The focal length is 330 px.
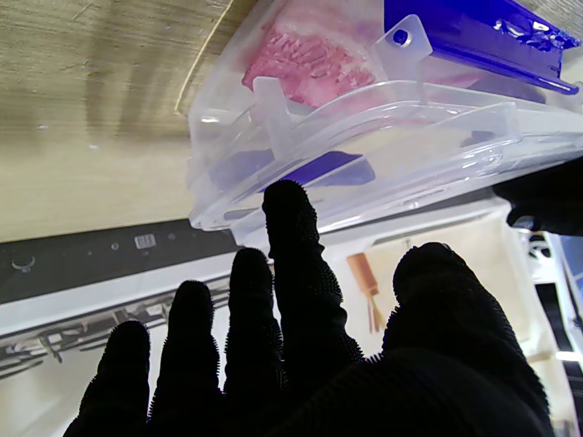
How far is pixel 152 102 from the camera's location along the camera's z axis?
0.171 m

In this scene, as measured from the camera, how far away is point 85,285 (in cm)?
38.4

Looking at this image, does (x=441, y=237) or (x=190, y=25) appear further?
(x=441, y=237)

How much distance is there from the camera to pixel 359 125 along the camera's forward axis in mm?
93

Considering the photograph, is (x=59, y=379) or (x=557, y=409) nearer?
(x=59, y=379)

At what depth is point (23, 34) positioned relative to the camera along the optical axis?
4.30 inches

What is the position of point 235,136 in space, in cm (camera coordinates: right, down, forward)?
(-2.0, -2.9, 11.7)

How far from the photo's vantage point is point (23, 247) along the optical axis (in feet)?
1.186

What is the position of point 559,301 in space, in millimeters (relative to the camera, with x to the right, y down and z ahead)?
(953, 299, 1244)

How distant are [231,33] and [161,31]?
0.093 feet

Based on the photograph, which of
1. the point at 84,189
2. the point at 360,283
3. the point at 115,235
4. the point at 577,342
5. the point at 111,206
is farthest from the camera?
the point at 577,342

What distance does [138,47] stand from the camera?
0.130 metres

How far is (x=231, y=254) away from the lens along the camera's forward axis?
1.663 feet

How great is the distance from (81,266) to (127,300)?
0.227 feet

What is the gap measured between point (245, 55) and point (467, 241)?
2.697 ft

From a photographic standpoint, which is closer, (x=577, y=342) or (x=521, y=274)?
(x=521, y=274)

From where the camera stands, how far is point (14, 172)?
202 millimetres

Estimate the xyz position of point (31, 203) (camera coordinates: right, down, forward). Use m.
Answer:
(-0.216, -0.012, 0.260)

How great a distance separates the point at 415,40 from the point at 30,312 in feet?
1.433

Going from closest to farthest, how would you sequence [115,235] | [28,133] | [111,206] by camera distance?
[28,133]
[111,206]
[115,235]

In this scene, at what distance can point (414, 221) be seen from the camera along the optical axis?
0.759 meters

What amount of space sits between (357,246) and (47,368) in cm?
53.2

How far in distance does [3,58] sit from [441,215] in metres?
0.820
